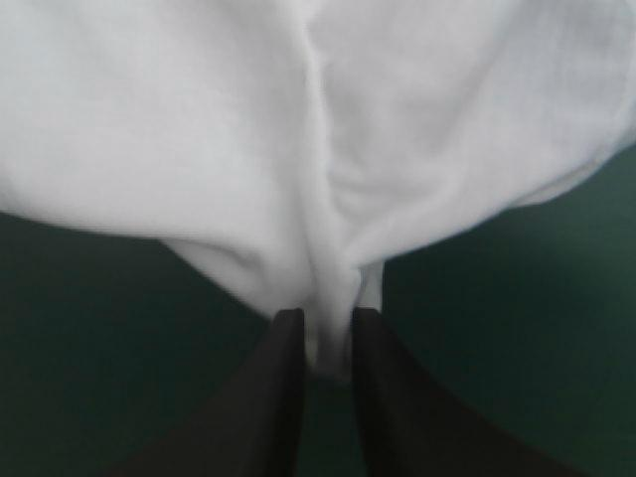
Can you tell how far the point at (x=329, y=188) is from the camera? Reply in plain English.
Relative to the camera, the point at (x=329, y=188) sits at a depth of 13 cm.

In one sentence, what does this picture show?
It shows a piece of white fabric with its lower tip between your two dark gripper fingers, against a dark green background.

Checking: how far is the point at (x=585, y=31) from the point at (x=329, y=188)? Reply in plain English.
A straight line from the point at (x=585, y=31) to the point at (x=329, y=188) would be 7 cm long.

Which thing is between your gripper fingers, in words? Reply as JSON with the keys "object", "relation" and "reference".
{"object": "lower tip of the white cloth", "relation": "between", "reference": "two dark gripper fingers"}

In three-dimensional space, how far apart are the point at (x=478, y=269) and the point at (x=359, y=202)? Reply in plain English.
The segment joining the point at (x=478, y=269) and the point at (x=359, y=202) has a length of 4 cm.

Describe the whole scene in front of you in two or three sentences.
A soft white cloth fills the upper part of the view, with folds that narrow to a point near the bottom centre. Two dark gripper fingers reach up from the bottom edge on either side of that point. The background is a plain dark green, and the picture is somewhat blurry.

